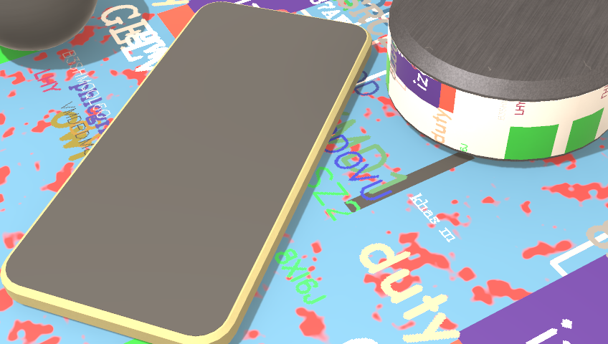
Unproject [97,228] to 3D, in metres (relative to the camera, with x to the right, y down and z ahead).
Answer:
(-0.064, 0.017, 0.247)

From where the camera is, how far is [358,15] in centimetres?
33.5

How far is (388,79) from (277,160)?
0.055m

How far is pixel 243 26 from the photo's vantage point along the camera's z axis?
0.319 m

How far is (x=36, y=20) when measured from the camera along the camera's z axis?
295 millimetres

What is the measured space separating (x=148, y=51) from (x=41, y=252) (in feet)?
0.365

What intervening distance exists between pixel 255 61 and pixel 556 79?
11.2 centimetres

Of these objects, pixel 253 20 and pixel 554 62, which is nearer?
pixel 554 62

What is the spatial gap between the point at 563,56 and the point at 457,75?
0.114 ft

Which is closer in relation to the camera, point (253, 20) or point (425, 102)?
point (425, 102)

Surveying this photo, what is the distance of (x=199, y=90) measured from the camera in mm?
292

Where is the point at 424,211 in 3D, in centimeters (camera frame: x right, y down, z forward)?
(3.9, 1.3, 25.7)

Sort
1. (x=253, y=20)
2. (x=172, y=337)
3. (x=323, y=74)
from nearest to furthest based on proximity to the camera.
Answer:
(x=172, y=337) → (x=323, y=74) → (x=253, y=20)

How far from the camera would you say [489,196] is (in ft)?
0.856

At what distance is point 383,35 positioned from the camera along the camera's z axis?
32.5cm

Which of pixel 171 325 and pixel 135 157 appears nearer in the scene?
pixel 171 325

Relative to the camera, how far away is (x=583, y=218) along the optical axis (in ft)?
0.828

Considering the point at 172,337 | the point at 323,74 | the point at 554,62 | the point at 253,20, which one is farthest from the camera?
the point at 253,20

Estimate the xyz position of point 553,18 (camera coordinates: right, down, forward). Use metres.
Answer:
(0.084, -0.052, 0.269)

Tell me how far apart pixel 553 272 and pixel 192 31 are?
6.58 inches

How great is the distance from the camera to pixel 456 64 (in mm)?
254

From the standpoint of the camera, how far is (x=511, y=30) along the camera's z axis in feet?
0.870

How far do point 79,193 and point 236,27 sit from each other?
0.100 m
